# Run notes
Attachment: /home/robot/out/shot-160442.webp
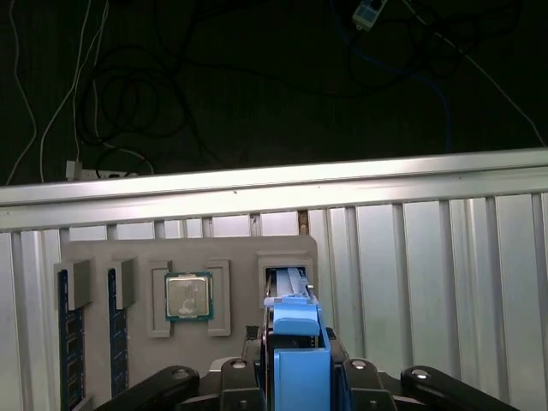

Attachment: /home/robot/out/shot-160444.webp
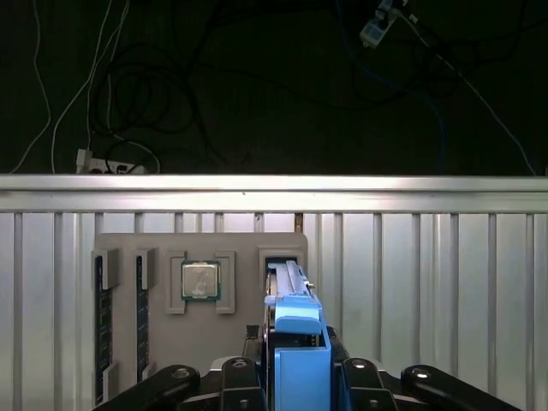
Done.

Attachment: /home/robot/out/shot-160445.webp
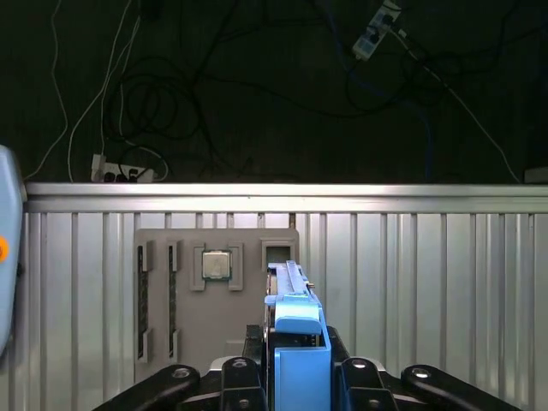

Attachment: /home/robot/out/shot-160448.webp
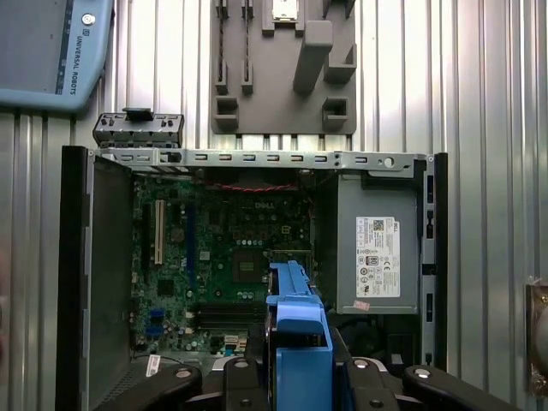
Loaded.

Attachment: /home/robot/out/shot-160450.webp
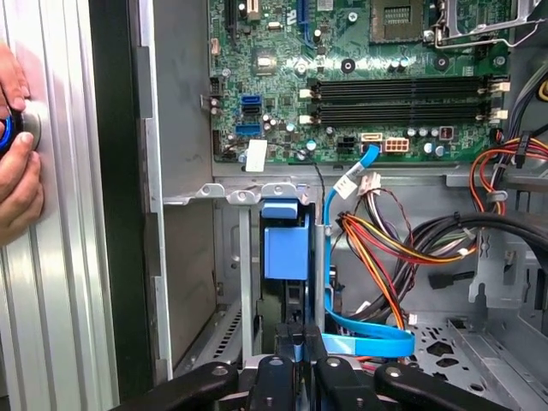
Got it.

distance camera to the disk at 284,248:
171 mm.
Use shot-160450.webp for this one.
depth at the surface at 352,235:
267 mm.
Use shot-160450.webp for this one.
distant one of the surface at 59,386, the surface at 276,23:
The surface at 59,386.
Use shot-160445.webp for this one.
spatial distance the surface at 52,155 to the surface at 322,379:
1439 mm.
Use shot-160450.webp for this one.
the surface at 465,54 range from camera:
277 mm.
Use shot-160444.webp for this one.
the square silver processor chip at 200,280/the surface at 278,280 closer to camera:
The surface at 278,280.
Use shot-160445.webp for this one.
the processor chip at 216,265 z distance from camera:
415 mm.
